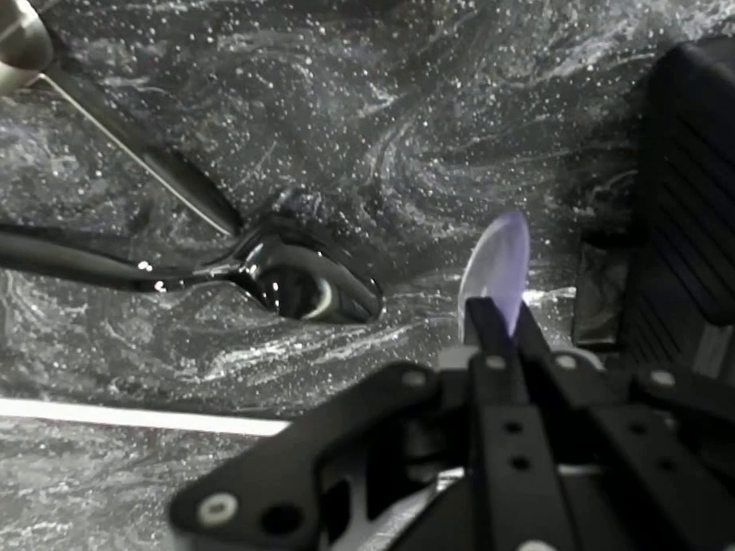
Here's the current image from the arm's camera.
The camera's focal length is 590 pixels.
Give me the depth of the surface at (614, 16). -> About 9.2 inches.
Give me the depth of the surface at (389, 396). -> About 4.5 inches.
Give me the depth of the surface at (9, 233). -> About 11.1 inches.
